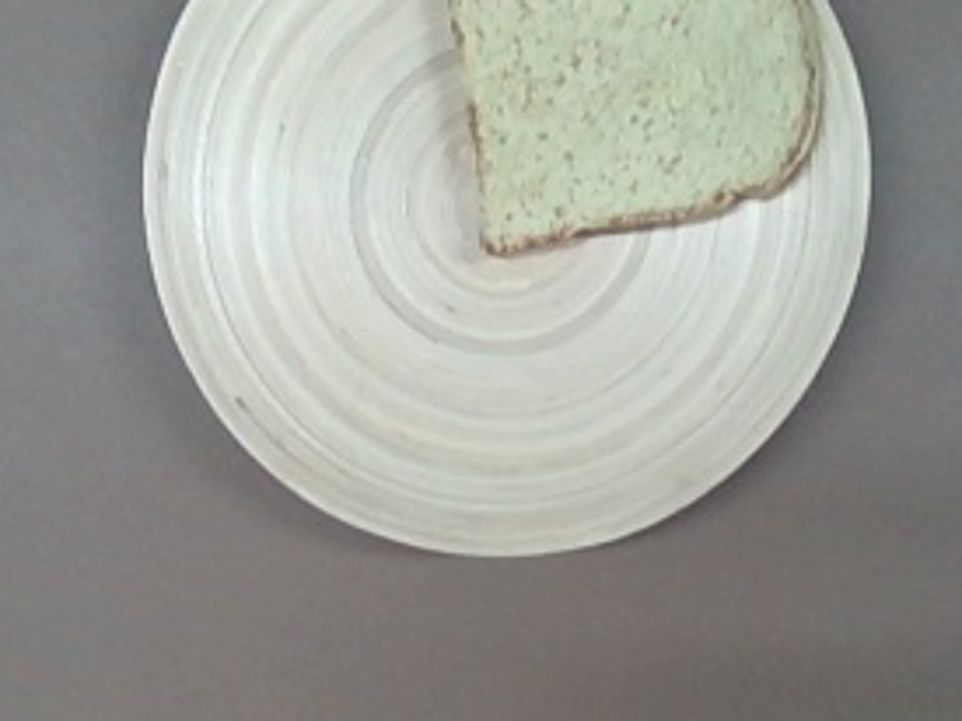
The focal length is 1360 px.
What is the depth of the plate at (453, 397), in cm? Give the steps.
Actual size: about 29.8 cm
Opposite edges: (145, 183), (865, 183)
Size in pixels = 865 - 145 = 720 px
Depth = focal length * actual size / size in pixels = 1360 * 29.8 / 720 = 56.3 cm
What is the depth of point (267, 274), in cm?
58.4
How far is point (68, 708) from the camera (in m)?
0.65
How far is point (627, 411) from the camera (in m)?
0.58
